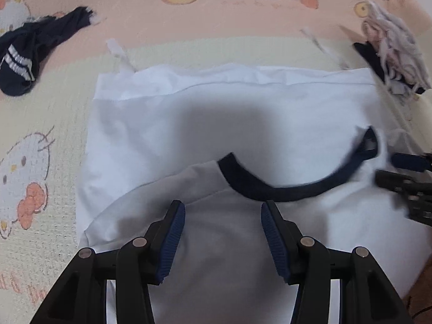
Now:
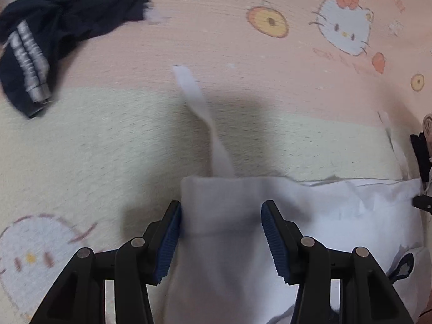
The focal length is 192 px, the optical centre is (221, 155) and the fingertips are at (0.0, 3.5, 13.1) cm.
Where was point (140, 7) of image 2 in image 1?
[87, 17]
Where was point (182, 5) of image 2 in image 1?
[114, 7]
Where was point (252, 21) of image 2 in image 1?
[166, 0]
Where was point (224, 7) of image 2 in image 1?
out of view
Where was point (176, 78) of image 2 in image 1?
[107, 45]
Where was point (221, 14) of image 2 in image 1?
[142, 4]
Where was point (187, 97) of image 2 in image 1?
[113, 53]
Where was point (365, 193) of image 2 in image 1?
[293, 78]
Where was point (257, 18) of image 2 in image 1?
out of view
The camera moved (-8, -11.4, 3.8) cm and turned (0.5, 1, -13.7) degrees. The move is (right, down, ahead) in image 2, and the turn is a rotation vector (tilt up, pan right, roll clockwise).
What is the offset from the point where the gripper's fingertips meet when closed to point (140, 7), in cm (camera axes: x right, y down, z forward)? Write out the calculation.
Match in image 1: (87, 17)
Lens distortion: too large to triangulate
Estimated depth ≈ 17.8 cm
Right of the camera ≈ -10.6 cm
Down from the camera ≈ -19.4 cm
Offset = (right, down, depth) - fingertips = (-10.6, -19.4, 17.8) - (0.0, 3.5, 13.1) = (-10.6, -22.9, 4.7) cm
Between the fingers? no
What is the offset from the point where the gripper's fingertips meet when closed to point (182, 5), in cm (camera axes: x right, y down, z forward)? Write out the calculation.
Match in image 1: (114, 7)
Lens distortion: too large to triangulate
Estimated depth ≈ 20.8 cm
Right of the camera ≈ -5.7 cm
Down from the camera ≈ -21.4 cm
Offset = (right, down, depth) - fingertips = (-5.7, -21.4, 20.8) - (0.0, 3.5, 13.1) = (-5.7, -24.9, 7.7) cm
Between the fingers? no
